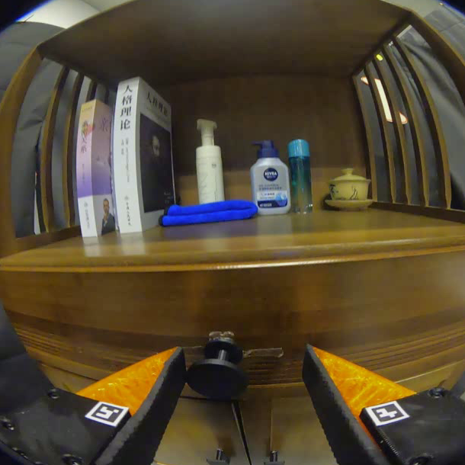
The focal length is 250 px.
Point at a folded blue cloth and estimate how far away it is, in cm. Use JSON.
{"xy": [209, 213], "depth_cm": 34.2}
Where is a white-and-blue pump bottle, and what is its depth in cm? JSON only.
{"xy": [270, 181], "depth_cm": 37.4}
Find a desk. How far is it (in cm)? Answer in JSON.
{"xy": [289, 243], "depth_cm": 16.3}
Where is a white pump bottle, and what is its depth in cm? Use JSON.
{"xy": [210, 165], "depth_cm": 37.6}
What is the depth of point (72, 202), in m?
0.309
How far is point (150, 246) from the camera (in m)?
0.186
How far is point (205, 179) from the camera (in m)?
0.382
